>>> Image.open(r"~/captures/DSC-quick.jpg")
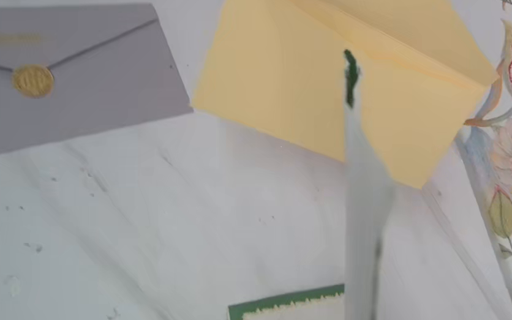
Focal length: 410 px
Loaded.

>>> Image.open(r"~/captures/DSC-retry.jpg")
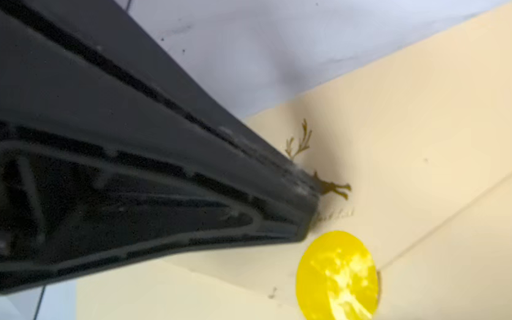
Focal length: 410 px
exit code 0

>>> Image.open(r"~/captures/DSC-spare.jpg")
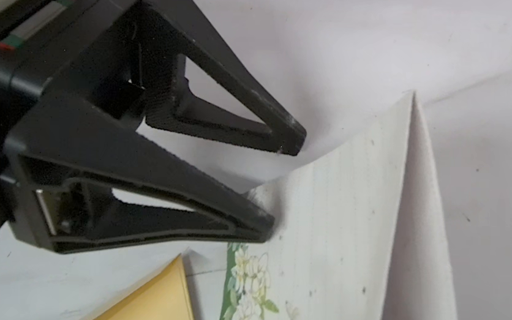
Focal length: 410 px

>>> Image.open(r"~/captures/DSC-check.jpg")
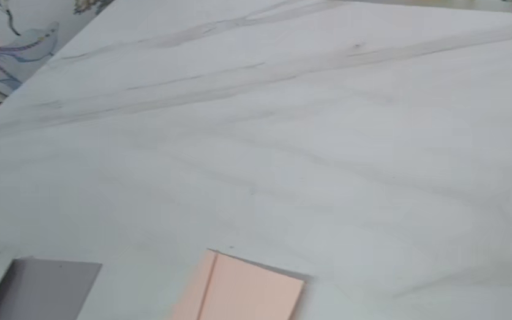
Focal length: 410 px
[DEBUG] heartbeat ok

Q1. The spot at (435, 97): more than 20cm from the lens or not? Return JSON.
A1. {"estimate": true}

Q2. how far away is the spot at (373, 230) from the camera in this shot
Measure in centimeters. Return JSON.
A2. {"estimate_cm": 32.9}

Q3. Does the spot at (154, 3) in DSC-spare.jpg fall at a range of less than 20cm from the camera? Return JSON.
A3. {"estimate": true}

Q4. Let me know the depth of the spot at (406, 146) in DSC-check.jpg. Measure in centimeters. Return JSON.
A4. {"estimate_cm": 36.1}

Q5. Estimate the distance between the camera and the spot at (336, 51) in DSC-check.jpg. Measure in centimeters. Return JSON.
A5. {"estimate_cm": 47.9}

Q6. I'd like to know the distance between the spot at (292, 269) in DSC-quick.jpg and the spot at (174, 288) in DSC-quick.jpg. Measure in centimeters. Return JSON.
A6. {"estimate_cm": 10.6}

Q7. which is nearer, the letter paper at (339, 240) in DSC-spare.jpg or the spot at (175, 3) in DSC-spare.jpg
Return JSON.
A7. {"estimate": "letter paper at (339, 240) in DSC-spare.jpg"}

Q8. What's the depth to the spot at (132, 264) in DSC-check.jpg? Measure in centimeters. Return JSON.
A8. {"estimate_cm": 42.3}

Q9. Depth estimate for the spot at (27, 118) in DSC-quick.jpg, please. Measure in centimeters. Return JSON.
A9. {"estimate_cm": 35.4}

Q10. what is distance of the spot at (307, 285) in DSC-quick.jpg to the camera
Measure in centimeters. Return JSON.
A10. {"estimate_cm": 39.4}

